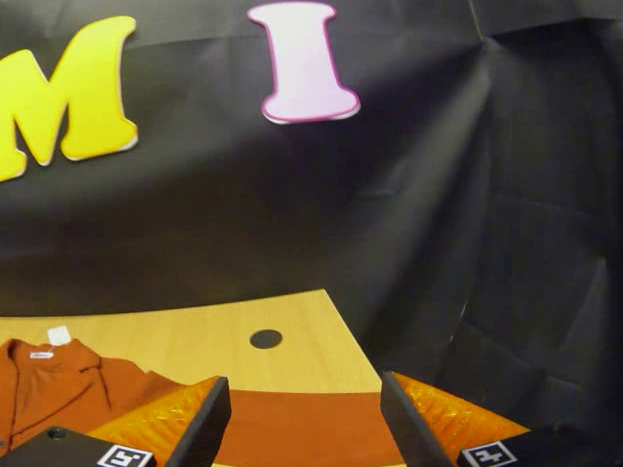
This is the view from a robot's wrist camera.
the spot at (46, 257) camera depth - 49.0cm
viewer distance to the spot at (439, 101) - 60.3cm
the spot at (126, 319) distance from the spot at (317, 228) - 44.6cm
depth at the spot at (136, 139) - 48.3cm
